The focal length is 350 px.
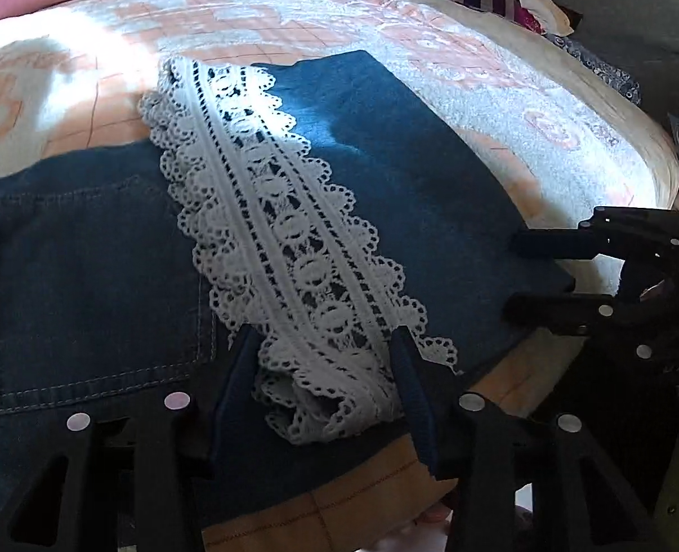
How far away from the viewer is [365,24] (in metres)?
0.368

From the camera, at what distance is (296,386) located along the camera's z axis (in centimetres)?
10.0

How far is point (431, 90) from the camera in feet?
0.904

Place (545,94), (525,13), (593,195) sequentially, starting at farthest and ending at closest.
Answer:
(525,13) → (545,94) → (593,195)

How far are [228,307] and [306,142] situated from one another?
9.2cm

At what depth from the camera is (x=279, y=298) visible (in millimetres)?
118

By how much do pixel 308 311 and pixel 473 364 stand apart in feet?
0.234

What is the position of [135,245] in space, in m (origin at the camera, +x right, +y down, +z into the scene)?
(-0.081, -0.011, 0.121)

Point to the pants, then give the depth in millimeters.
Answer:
[63,274], 104 millimeters

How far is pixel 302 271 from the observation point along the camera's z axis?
12.5 cm

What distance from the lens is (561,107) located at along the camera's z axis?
14.08 inches

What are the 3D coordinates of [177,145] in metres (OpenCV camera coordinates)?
(-0.077, -0.061, 0.143)

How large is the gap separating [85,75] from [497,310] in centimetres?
35.6

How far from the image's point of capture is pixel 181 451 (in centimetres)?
6.2

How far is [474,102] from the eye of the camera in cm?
28.2

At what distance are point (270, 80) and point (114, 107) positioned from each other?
0.119 m

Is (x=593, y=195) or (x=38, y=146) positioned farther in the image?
(x=593, y=195)

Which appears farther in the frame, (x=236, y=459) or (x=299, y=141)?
(x=299, y=141)
